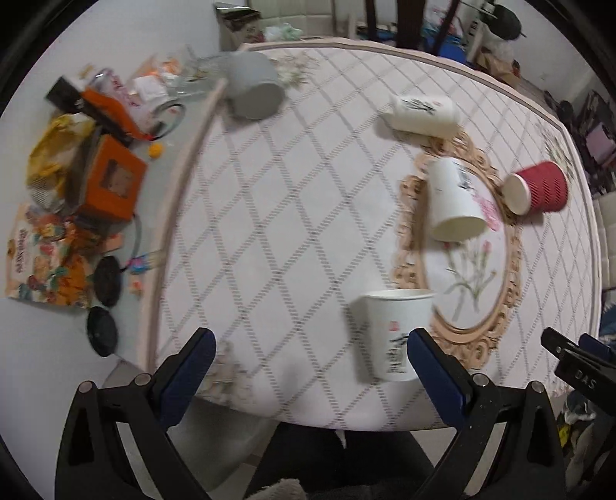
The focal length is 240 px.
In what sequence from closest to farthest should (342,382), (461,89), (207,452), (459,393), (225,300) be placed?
(459,393) → (342,382) → (225,300) → (461,89) → (207,452)

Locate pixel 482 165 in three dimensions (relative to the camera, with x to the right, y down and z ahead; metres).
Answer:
(0.272, -0.149, 0.277)

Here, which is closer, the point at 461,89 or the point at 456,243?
the point at 456,243

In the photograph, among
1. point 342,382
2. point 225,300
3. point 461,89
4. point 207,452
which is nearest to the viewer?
point 342,382

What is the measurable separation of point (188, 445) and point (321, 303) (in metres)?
0.473

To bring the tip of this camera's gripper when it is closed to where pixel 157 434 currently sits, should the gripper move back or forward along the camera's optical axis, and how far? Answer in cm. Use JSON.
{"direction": "back", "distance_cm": 8.7}

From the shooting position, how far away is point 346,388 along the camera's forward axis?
0.250 meters

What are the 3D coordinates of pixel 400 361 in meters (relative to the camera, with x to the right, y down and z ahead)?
(0.088, 0.097, 0.201)

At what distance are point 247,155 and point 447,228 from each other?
0.931ft

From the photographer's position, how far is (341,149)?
300mm

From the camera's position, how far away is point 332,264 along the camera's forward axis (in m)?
0.276

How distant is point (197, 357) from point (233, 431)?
0.508m

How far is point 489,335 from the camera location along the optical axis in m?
0.239

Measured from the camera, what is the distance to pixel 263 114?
311 mm

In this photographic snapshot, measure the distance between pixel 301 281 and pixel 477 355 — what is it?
0.843ft

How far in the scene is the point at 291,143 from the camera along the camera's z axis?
0.309 m

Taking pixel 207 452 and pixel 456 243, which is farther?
pixel 207 452

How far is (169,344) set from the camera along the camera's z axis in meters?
0.279

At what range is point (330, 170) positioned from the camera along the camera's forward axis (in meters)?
0.296

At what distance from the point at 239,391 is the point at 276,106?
1.334 ft

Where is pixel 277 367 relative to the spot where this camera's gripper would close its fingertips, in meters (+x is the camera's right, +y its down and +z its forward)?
(-0.039, 0.093, 0.132)

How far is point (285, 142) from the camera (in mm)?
310

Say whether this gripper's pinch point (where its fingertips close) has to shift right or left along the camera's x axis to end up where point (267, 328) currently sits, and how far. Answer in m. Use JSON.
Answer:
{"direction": "left", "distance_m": 0.049}

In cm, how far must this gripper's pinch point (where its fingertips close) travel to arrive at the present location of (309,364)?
15.6

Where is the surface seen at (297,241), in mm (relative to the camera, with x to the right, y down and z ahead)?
(-15, -23, 285)

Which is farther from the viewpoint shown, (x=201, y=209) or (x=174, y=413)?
(x=201, y=209)

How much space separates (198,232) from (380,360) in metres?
0.277
